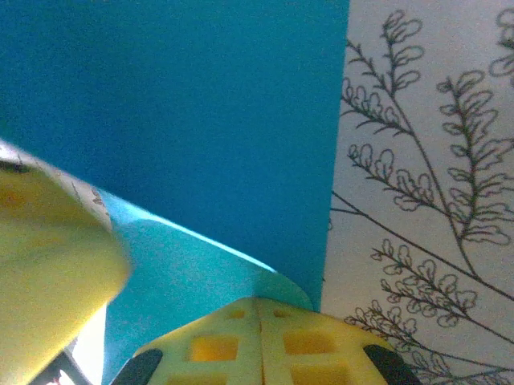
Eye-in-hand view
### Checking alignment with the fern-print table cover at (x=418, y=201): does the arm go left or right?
right

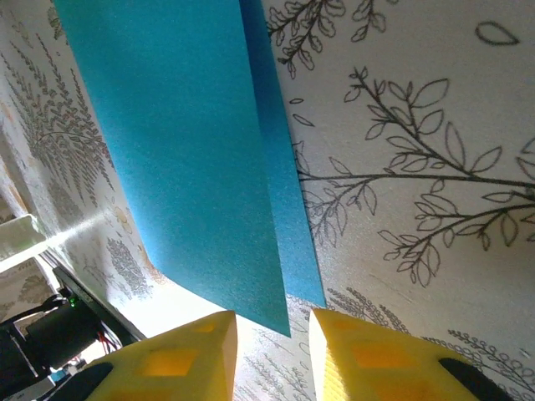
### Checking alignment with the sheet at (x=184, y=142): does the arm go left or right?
left

